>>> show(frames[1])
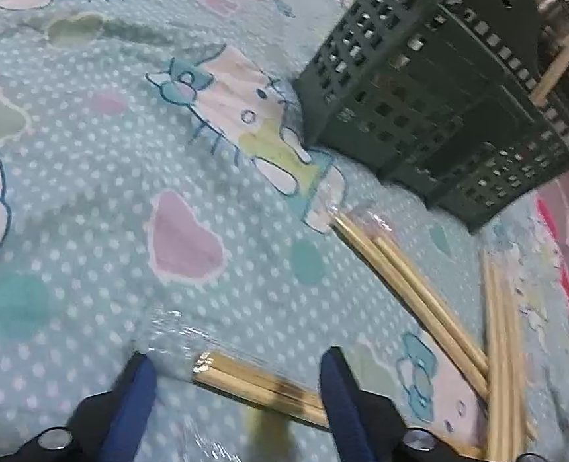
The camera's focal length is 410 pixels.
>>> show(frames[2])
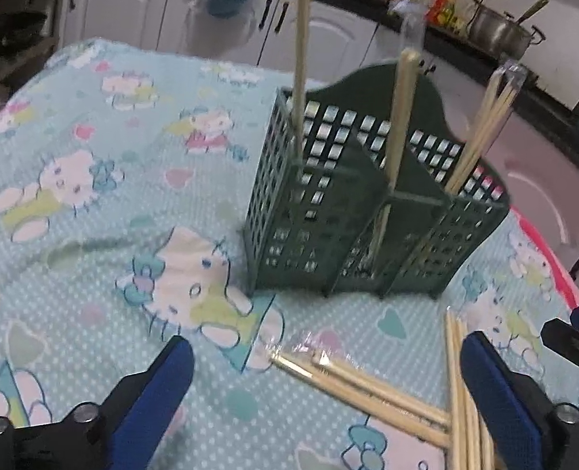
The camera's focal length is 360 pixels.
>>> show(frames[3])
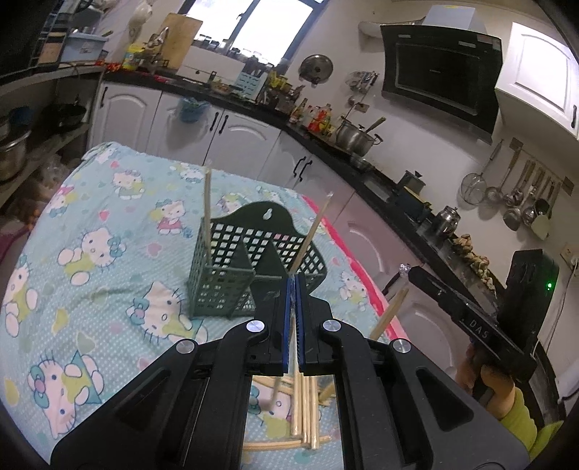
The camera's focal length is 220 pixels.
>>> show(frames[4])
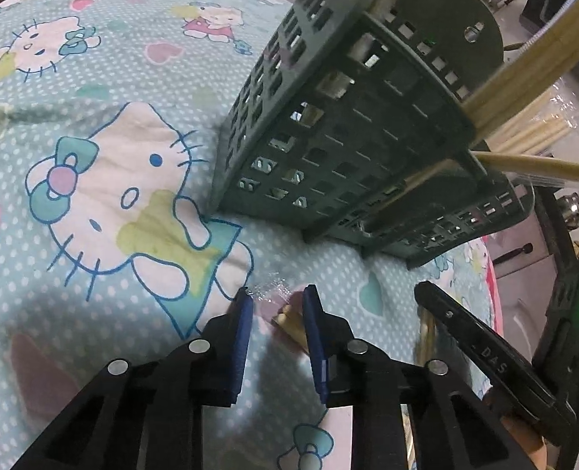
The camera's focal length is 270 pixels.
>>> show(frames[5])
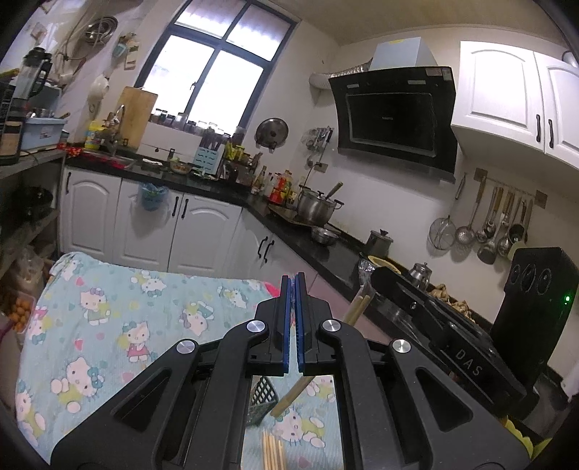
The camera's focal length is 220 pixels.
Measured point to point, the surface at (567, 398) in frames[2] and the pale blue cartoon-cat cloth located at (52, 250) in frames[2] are 45.9 centimetres apart.
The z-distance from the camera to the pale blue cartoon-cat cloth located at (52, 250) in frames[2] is 21.2 centimetres.
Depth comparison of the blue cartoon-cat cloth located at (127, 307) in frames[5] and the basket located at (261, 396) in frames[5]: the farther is the blue cartoon-cat cloth.
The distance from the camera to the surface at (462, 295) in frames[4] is 24.8 centimetres.
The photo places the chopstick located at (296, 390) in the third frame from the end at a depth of 23.9 centimetres.
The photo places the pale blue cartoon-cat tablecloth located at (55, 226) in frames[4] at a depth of 7.6 centimetres.
